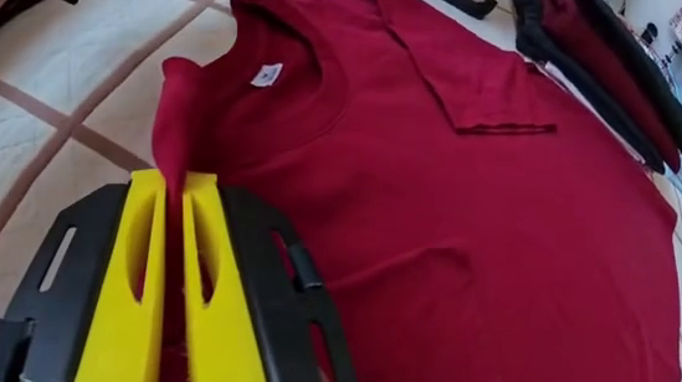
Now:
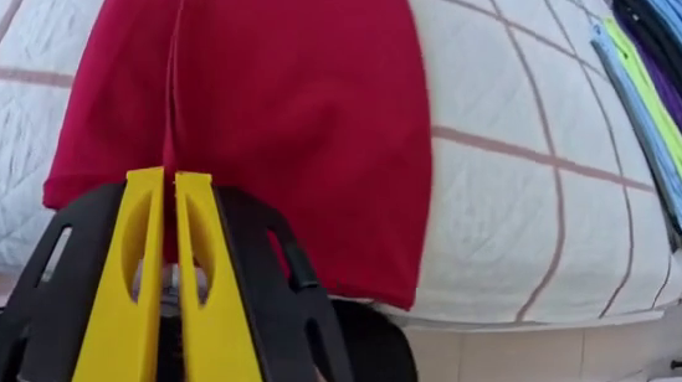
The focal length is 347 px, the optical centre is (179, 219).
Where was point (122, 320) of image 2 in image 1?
moved
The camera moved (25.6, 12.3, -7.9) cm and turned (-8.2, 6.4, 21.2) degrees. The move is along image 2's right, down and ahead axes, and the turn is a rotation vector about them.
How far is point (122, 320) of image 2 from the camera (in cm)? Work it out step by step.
Same point in image 1: it moved, so can't triangulate
Depth ≈ 7.4 cm
